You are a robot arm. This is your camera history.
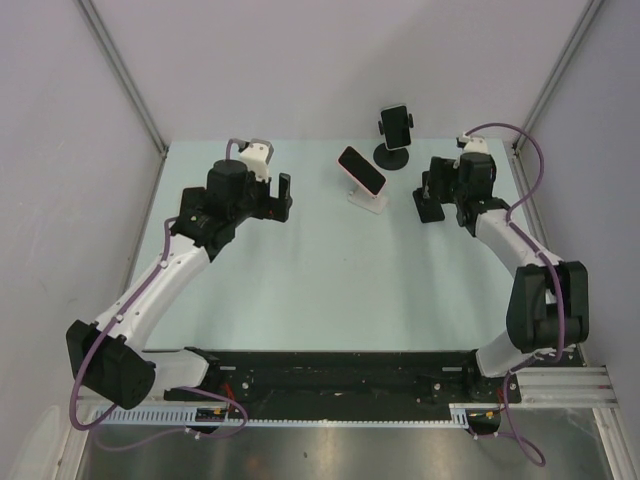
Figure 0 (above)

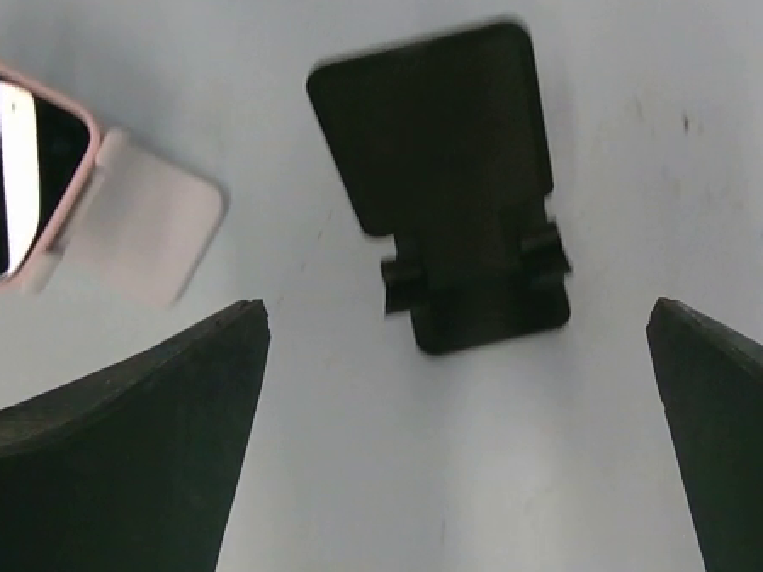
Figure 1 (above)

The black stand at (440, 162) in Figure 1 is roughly 2.6 inches across.
